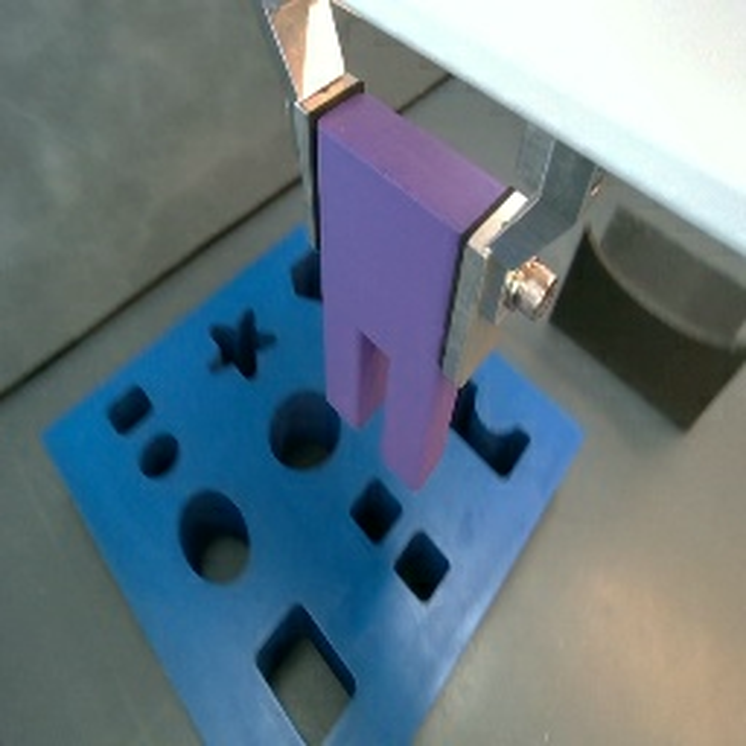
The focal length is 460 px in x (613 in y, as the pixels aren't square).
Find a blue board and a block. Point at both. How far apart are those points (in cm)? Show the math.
Blue board: at (222, 432), depth ≈ 26.3 cm
Block: at (400, 208), depth ≈ 12.4 cm
Difference in the image plane ≈ 10.9 cm
Depth difference = 26.3 - 12.4 = 13.9 cm
Straight-line distance = sqrt(difference in the image plane^2 + depth difference^2) = sqrt(10.9^2 + 13.9^2) = 17.7 cm
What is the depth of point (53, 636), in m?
0.256
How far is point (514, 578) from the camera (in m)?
0.280
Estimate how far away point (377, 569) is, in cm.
23.0
